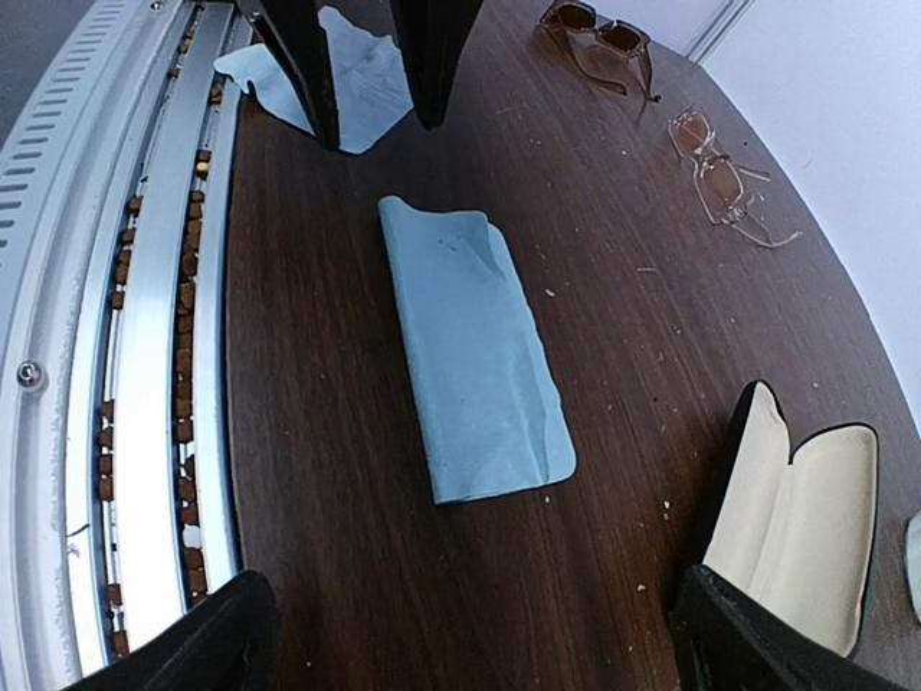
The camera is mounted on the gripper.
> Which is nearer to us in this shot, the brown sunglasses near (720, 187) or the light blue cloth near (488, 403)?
the light blue cloth
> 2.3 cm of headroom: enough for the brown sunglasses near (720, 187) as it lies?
nope
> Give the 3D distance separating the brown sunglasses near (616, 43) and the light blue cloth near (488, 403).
51.7 cm
